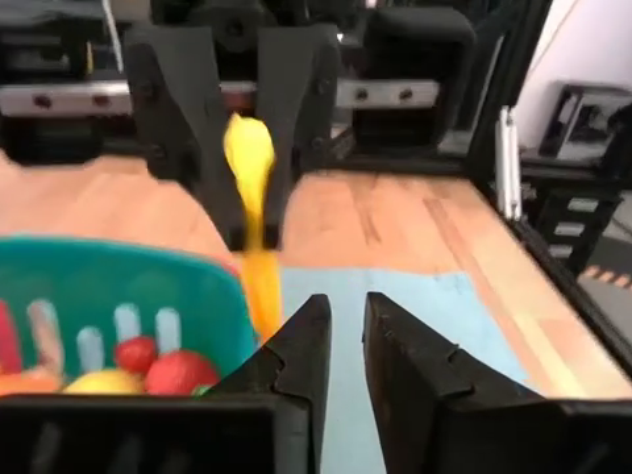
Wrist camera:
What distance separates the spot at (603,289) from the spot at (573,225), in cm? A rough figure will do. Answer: 181 centimetres
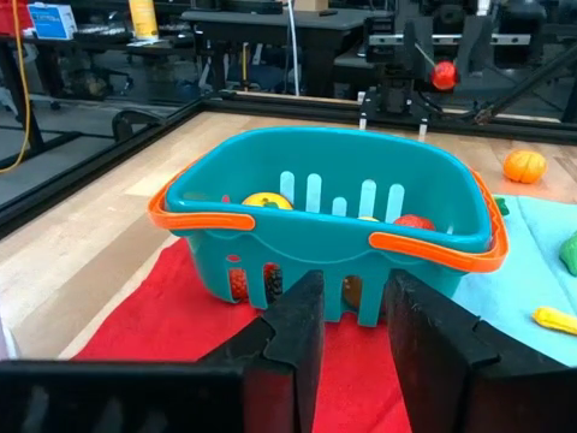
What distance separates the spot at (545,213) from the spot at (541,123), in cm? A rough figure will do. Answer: 36 centimetres
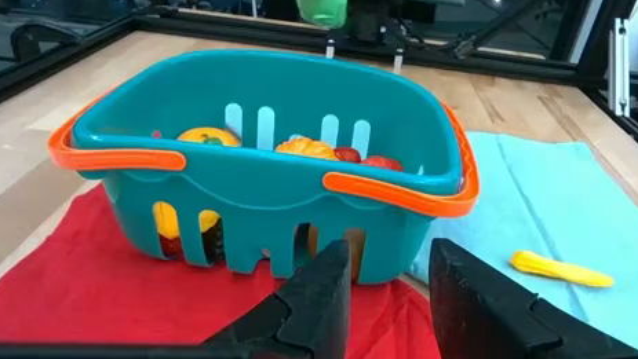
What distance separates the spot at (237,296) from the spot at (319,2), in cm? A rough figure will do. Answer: 18 centimetres
